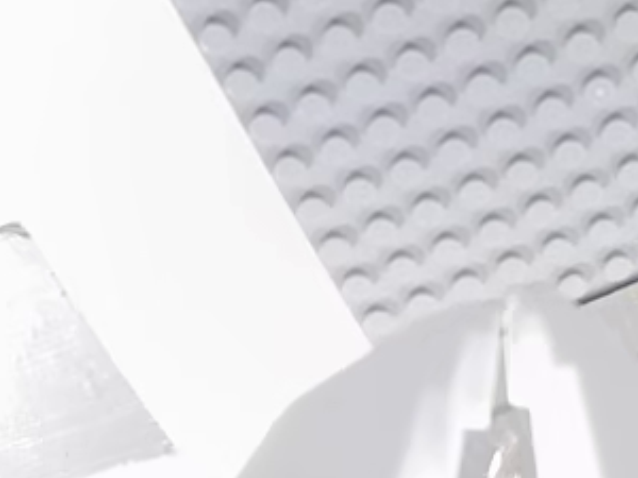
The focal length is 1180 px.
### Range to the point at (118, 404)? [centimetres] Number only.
21.2

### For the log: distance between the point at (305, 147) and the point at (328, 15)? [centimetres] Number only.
2.2

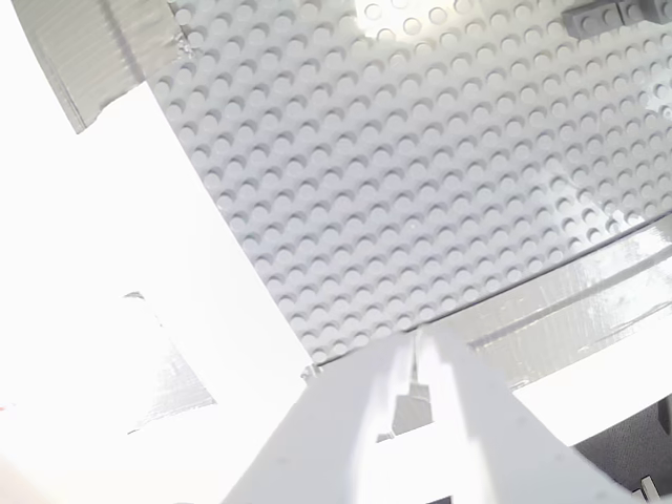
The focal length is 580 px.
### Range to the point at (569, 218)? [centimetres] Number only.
18.4

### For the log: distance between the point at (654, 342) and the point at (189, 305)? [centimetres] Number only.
18.5

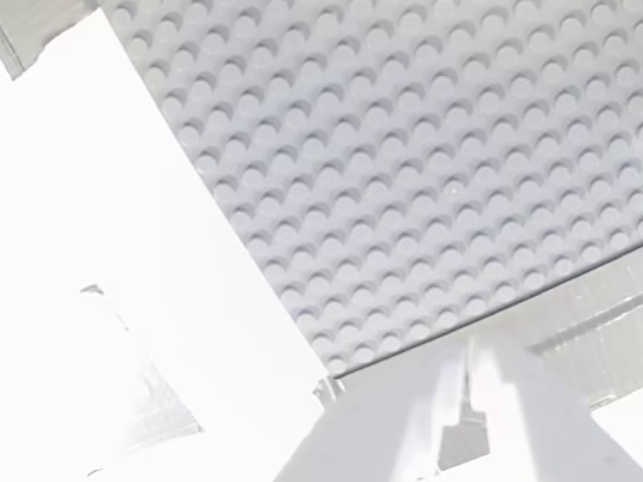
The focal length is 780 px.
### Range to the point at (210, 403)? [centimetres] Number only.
21.7

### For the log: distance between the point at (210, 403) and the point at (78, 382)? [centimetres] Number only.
4.2

